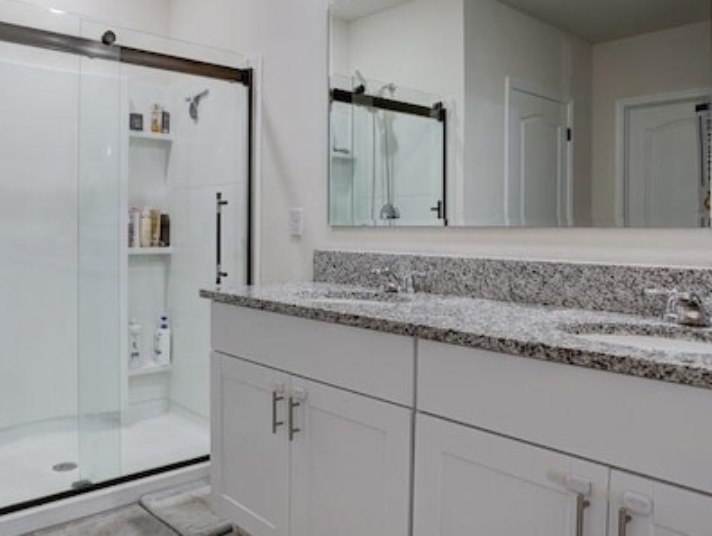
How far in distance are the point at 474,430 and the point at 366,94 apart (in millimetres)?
1416

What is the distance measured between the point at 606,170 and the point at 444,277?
0.59 meters

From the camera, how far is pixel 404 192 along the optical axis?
7.05 feet

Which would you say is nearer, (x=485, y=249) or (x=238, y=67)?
(x=485, y=249)

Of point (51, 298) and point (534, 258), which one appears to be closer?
point (534, 258)

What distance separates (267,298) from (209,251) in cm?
119

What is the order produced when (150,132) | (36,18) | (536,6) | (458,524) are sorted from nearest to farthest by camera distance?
1. (458,524)
2. (536,6)
3. (36,18)
4. (150,132)

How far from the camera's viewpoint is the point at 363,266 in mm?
2255

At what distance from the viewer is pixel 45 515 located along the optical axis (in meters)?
2.18

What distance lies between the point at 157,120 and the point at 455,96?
4.91ft

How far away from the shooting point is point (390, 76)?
217 cm

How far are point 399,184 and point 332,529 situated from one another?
1.14m

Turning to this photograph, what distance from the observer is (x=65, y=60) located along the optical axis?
2443 mm

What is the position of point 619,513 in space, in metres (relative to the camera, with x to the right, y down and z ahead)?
(0.44, 0.41, 1.03)

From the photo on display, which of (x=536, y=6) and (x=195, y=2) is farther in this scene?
(x=195, y=2)

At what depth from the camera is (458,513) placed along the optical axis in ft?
4.20

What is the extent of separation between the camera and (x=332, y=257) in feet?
7.79

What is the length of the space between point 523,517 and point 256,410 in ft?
2.93

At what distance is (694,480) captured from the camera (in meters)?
0.96

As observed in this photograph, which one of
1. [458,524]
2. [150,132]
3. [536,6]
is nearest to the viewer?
[458,524]

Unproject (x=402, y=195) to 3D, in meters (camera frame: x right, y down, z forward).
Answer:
(0.17, -0.26, 2.16)

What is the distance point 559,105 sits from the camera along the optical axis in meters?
1.72

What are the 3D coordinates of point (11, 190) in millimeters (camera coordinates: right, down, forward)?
(-1490, -338, 2657)
